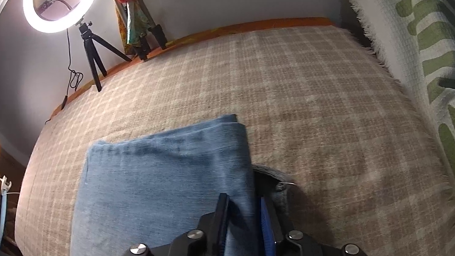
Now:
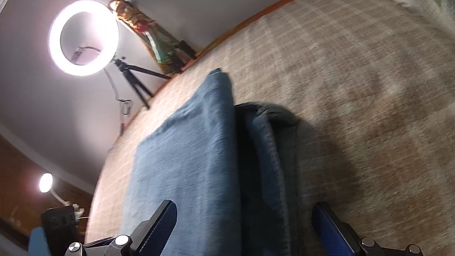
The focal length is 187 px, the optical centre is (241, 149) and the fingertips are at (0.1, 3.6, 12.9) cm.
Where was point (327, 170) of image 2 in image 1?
[312, 235]
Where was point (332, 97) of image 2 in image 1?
[324, 168]
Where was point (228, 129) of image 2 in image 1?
[252, 207]
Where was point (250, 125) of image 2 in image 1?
[267, 198]
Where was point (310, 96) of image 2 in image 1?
[303, 158]
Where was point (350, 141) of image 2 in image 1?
[334, 214]
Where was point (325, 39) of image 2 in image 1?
[323, 96]
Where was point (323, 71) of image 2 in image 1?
[317, 134]
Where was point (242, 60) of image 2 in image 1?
[227, 79]
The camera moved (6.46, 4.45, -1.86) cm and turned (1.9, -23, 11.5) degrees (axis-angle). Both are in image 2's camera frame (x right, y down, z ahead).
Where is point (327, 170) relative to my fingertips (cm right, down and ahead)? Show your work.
Match in image 1: (312, 235)
Lens distortion: too large to triangulate
Depth: about 11.8 cm
Right of the camera: about 5.9 cm
Down from the camera: about 1.4 cm
From the fingertips = (right, down, depth) - fingertips = (5.9, 1.4, 11.8) - (0.1, 3.6, 12.9) = (5.8, -2.2, -1.1) cm
Between the fingers? no
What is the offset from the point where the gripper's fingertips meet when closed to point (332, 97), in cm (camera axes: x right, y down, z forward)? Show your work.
Match in image 1: (324, 168)
Lens distortion: large, but it has little effect on this depth
Without the rotation = (324, 168) rotated by (-1.9, 23, -11.5) degrees = (445, 150)
Shift in x = 445 - 332 = 113 px
Pixels from centre = 445 - 241 = 204 px
Depth = (focal length * move right - pixels from centre * move ahead) / shift = (187 * 6.46 - 204 * (-1.86)) / 113 = (1208.02 - (-379.44)) / 113 = 1587.46 / 113 = 14.0 cm
Right of the camera: about 7.7 cm
Down from the camera: about -4.4 cm
From the fingertips = (right, down, depth) - fingertips = (7.7, -4.4, 14.0) - (0.1, 3.6, 12.9) = (7.6, -8.0, 1.1) cm
Between the fingers? no
